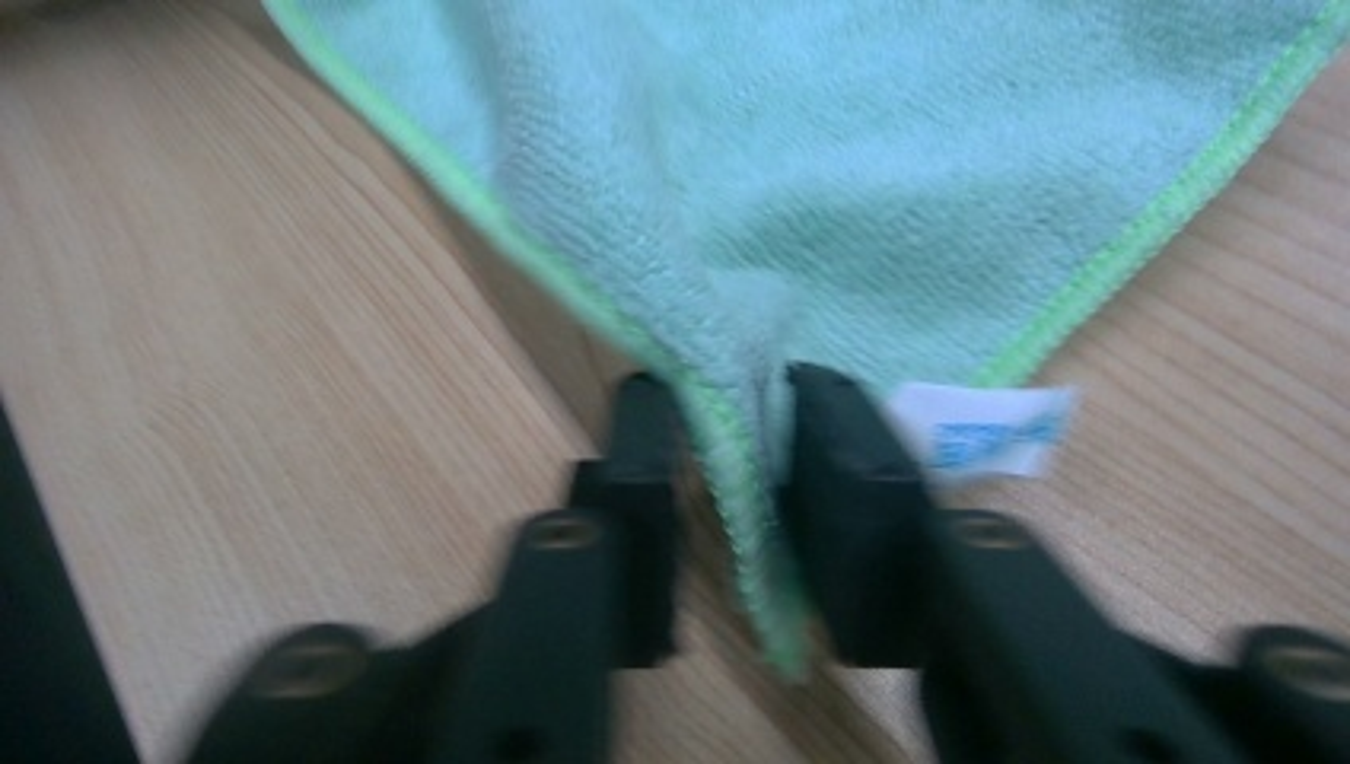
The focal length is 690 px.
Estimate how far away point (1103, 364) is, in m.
0.119
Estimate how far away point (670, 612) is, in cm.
7.6
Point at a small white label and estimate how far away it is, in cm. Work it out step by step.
Location: (982, 434)
Edge pixels: (979, 477), (982, 388)
Apparent size = √((982 - 979)² + (477 - 388)²) = 89 px
Actual size ≈ 1.2 cm
Distance from the camera = focal length · actual size / apparent size = 690 · 1.2 / 89 = 9.3 cm
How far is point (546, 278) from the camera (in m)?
0.110
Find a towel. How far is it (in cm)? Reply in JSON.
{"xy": [861, 186], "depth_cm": 11.8}
